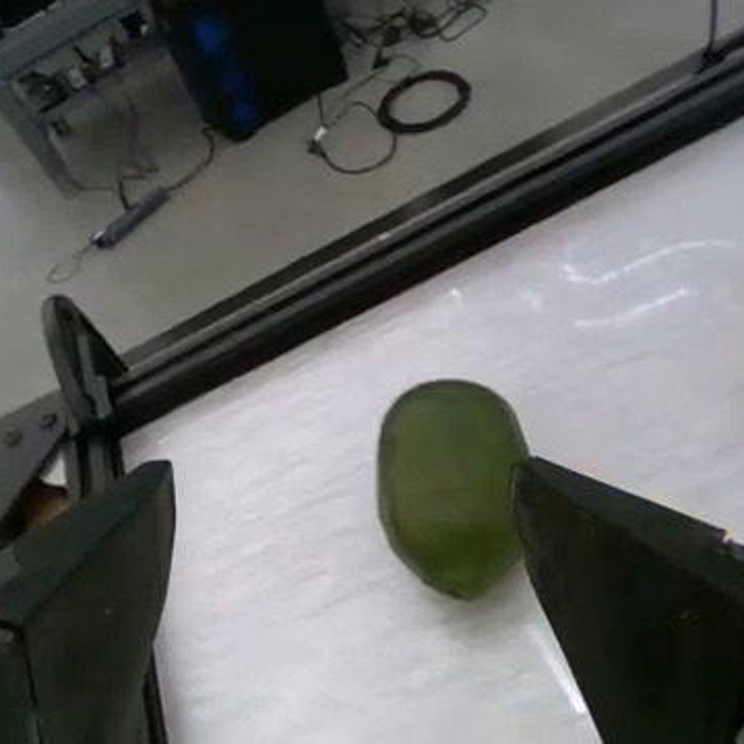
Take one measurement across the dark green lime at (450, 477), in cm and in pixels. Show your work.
Real size ≈ 6.7 cm
Endpoints: (439, 591), (461, 381)
Apparent size = sqrt((461 - 439)^2 + (591 - 381)^2) = 211 px
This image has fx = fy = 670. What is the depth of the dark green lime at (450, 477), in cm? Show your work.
Distance from the camera = focal length * real size / apparent size = 670 * 6.7 / 211 = 21.3 cm
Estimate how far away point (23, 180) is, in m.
2.623
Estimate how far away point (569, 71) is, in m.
1.677
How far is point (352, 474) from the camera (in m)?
0.267
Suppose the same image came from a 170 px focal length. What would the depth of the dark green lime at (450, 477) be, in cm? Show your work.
Distance from the camera = focal length * real size / apparent size = 170 * 6.7 / 211 = 5.4 cm
